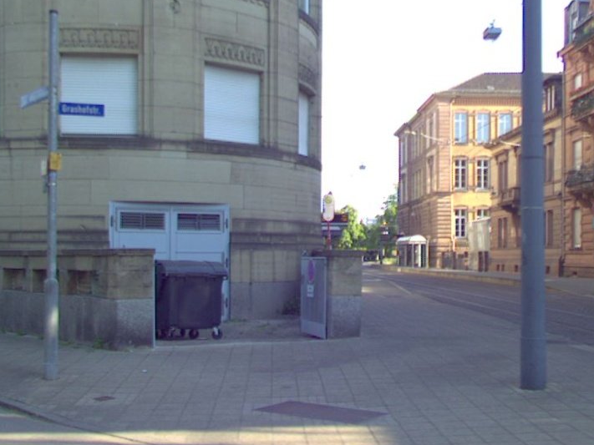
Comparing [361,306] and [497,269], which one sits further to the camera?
[497,269]

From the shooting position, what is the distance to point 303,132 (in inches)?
892

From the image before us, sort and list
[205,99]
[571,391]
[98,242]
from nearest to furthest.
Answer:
[571,391], [98,242], [205,99]

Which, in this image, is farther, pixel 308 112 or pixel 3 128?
pixel 308 112

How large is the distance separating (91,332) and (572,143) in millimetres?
36807

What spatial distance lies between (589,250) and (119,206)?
29.9 metres

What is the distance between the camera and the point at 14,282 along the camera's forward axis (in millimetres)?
16096

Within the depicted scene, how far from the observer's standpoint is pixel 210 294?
50.4ft

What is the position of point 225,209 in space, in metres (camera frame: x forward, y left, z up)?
(19.04, 1.60, 0.27)

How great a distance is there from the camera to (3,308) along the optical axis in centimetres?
1575

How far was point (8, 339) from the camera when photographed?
15481 mm

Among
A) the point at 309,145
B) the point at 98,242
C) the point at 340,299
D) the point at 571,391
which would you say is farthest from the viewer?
the point at 309,145

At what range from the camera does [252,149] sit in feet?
65.9

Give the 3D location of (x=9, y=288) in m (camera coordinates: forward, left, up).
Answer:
(16.04, 5.47, -1.23)

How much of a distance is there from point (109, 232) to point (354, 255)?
6475 millimetres

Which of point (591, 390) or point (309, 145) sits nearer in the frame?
point (591, 390)

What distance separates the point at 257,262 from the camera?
19425 mm

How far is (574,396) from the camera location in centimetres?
885

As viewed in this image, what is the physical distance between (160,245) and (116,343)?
6.24m

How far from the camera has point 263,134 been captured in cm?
2007

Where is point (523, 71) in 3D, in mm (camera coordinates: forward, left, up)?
(9255, -2519, 1633)

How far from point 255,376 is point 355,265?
3.87 m

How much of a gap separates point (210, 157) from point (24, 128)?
4.02 meters
